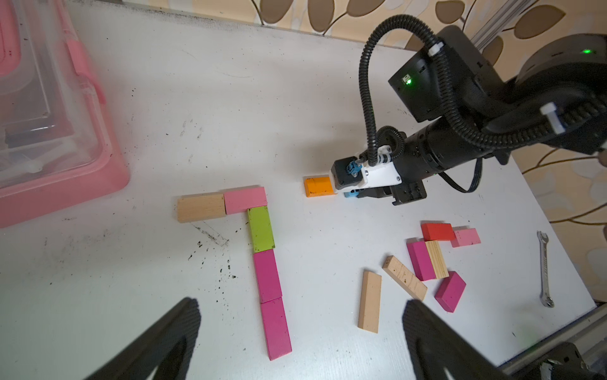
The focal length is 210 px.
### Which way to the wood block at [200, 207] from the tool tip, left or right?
Left

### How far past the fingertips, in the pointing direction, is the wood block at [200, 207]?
186 mm

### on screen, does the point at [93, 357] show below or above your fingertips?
Below

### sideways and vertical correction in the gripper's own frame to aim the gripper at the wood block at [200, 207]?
Left: 140 mm, then down: 64 mm

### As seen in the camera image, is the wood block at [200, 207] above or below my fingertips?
Above

